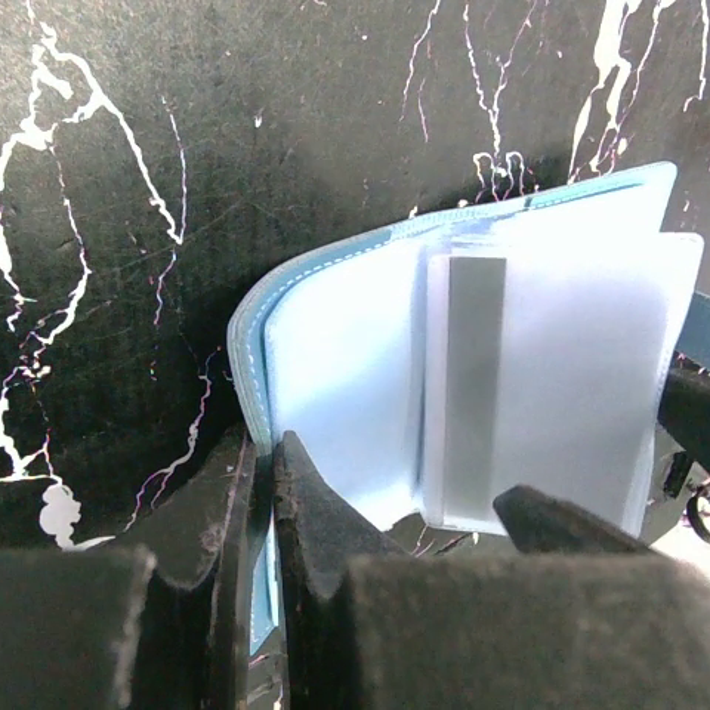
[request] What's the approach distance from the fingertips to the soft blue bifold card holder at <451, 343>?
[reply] 2.8 centimeters
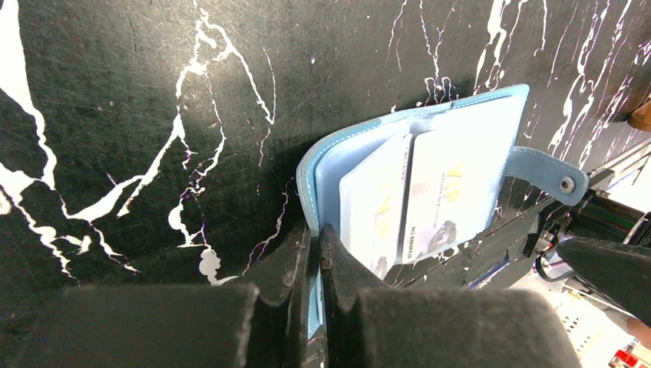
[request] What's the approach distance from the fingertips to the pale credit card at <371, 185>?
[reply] 1.5 centimeters
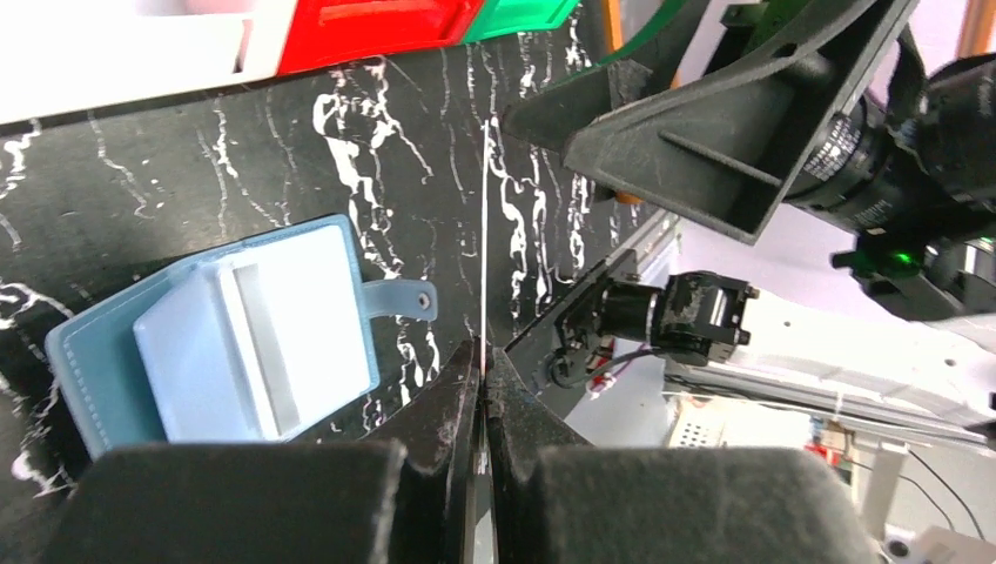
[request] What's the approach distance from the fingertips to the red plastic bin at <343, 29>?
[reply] 12.9 centimeters
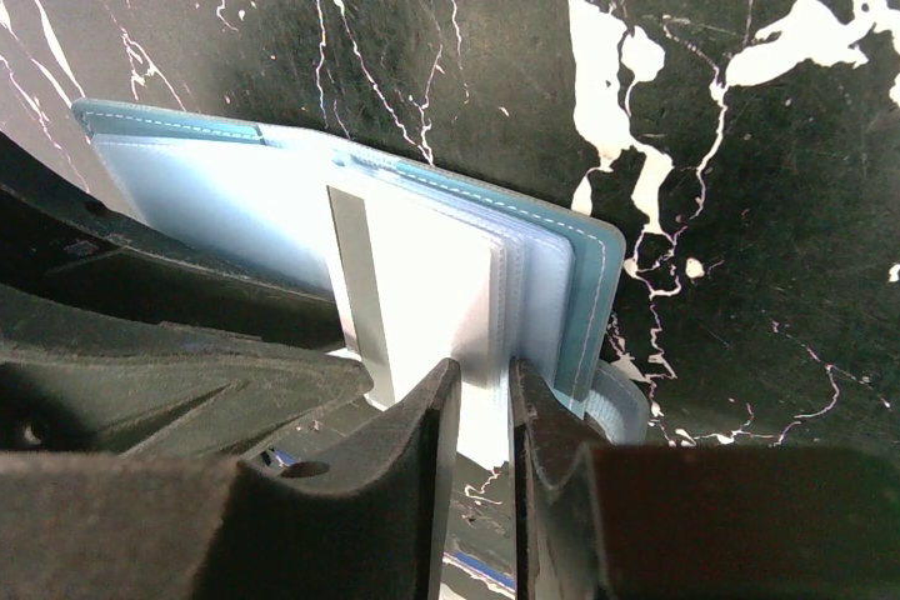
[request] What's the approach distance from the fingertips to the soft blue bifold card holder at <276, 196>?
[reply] 3.8 centimeters
